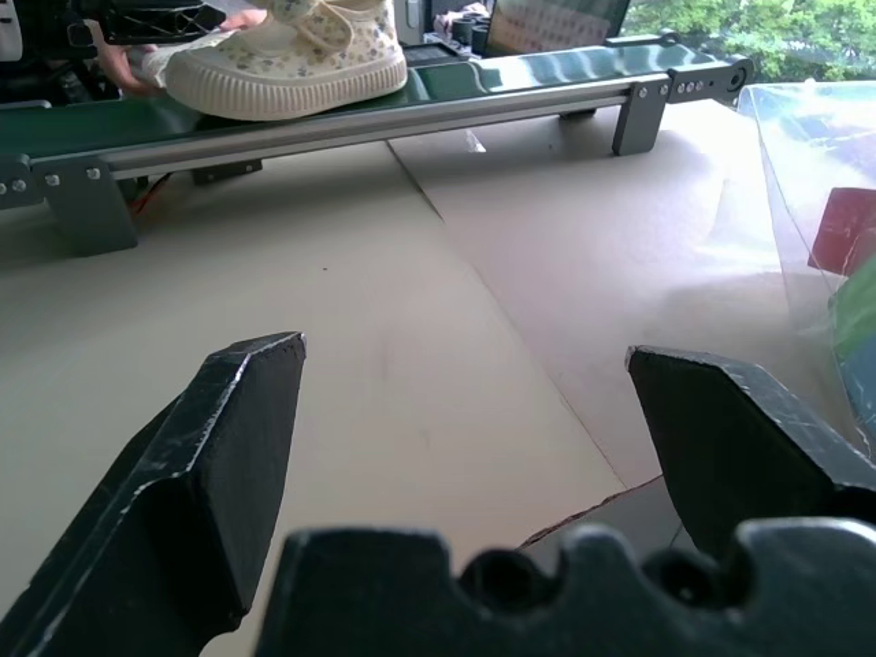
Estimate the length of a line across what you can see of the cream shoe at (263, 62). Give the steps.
Real span ≈ 17.2 cm
Edges: (165, 82), (396, 36)
Span in the image = √((396 − 165)² + (82 − 36)²) = 236 px
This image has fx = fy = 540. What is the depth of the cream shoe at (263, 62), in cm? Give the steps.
Distance from the camera = focal length × real span / span in the image = 540 × 17.2 / 236 = 39.4 cm
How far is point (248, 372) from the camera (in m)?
0.07
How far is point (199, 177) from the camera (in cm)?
45.2
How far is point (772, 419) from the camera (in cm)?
6.6
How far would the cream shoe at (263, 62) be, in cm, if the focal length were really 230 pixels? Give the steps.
Distance from the camera = focal length × real span / span in the image = 230 × 17.2 / 236 = 16.8 cm
